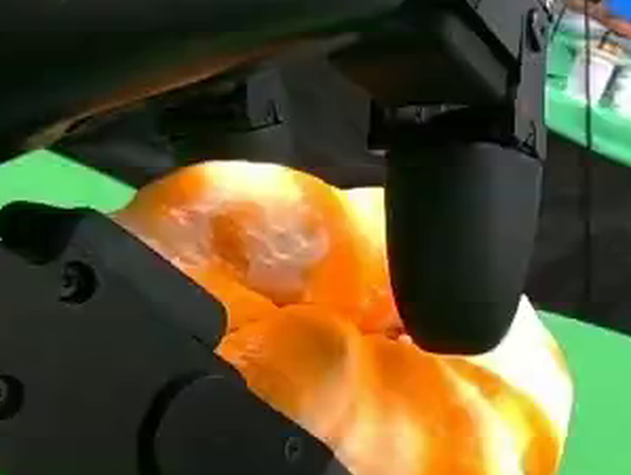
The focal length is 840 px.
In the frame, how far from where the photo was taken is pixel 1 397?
0.085m

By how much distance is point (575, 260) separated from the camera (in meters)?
1.004

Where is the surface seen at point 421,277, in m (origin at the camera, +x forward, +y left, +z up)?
(0.126, -0.016, -0.006)

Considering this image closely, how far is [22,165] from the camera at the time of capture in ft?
1.763

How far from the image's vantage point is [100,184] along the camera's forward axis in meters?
0.545

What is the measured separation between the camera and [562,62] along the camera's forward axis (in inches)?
45.11

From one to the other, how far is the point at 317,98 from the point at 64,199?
0.495 metres

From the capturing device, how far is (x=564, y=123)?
941 millimetres

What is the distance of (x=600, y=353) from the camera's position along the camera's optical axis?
527 millimetres

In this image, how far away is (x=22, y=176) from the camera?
1.709ft

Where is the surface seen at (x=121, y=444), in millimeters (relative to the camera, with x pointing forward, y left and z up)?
(93, 21, -22)

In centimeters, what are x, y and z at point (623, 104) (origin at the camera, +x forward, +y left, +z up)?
(96.4, -37.0, 16.1)

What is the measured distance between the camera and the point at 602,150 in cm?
94.7
